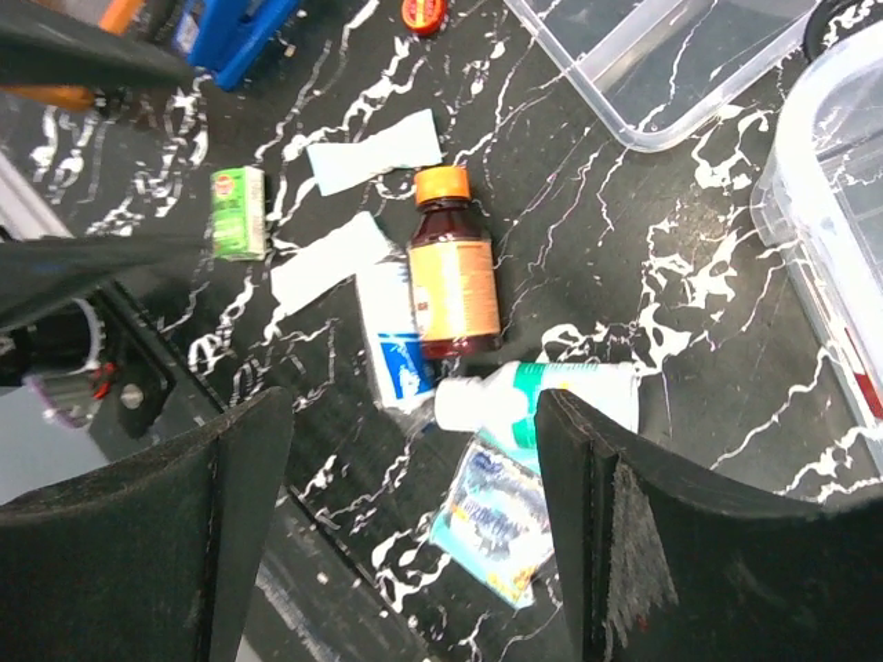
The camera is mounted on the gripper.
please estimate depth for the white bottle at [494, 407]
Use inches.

Close to 10.6 inches.

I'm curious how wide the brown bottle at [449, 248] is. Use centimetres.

4.3 centimetres, roughly.

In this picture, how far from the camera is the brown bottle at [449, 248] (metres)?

I'd estimate 0.276 metres.

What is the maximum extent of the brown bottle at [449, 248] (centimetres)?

Looks like 9.8 centimetres.

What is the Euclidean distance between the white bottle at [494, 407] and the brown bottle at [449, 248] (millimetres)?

approx 83 millimetres

